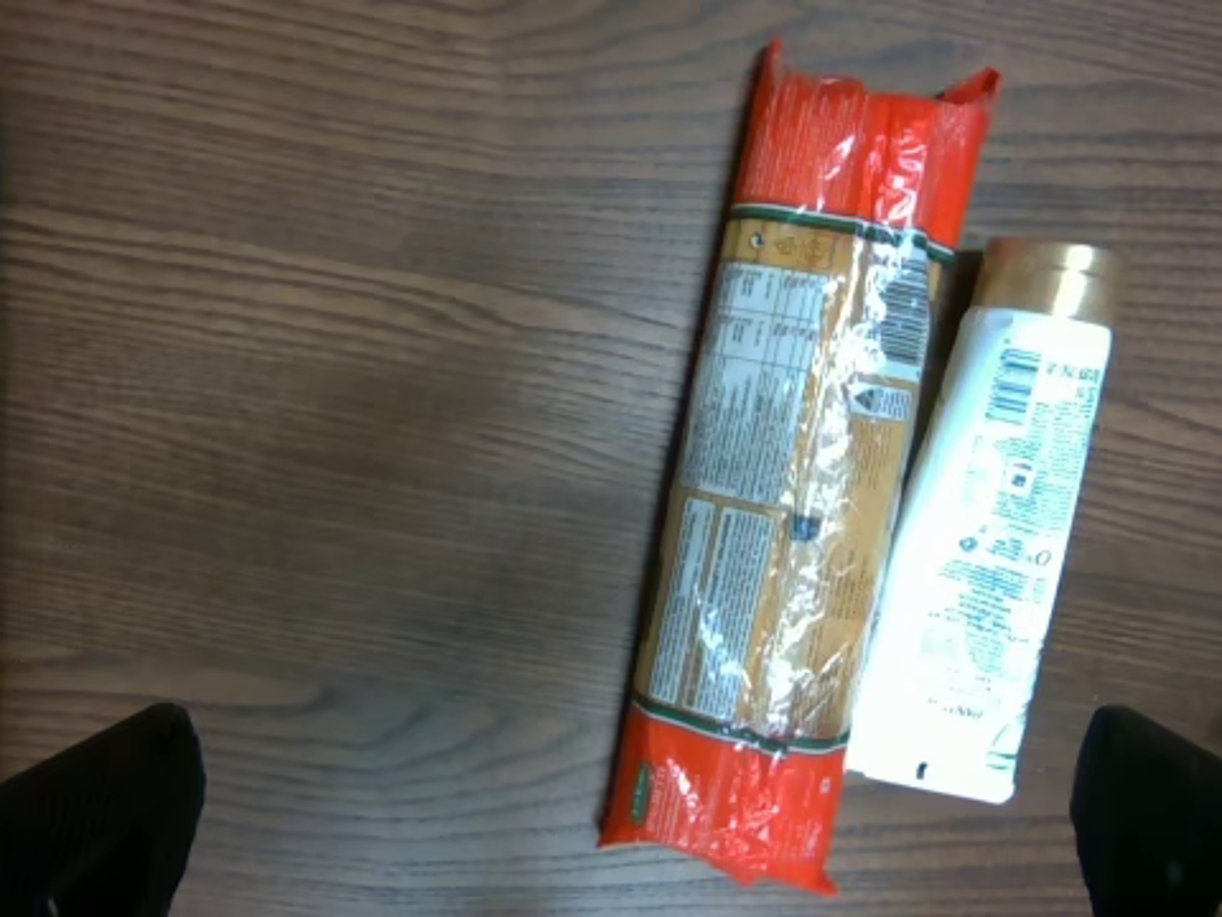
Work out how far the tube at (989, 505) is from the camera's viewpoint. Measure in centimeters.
30cm or so.
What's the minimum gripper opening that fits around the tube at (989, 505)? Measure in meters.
Around 0.06m, I'd say.
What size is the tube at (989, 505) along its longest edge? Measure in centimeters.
close to 21cm
